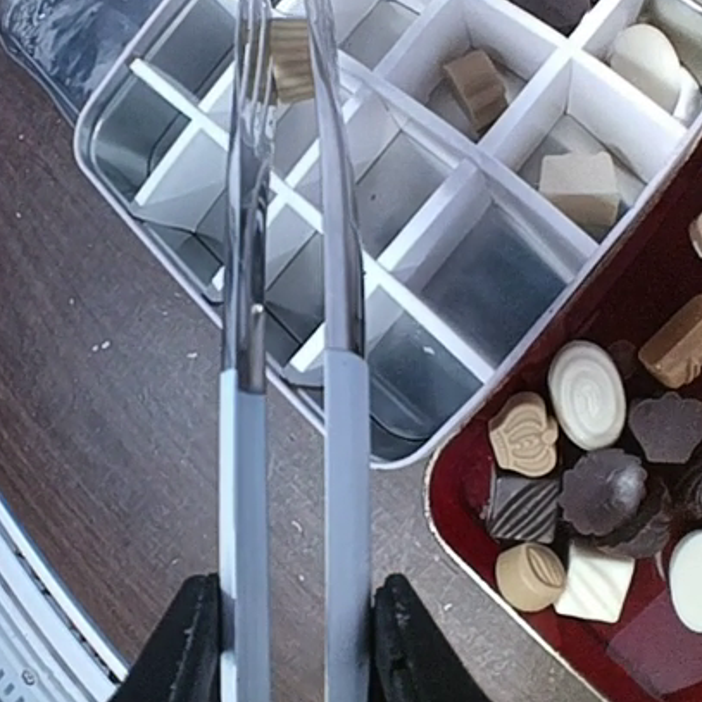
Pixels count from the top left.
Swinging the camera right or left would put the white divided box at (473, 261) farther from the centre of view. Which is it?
left
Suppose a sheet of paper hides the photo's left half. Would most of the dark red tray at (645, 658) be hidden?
no
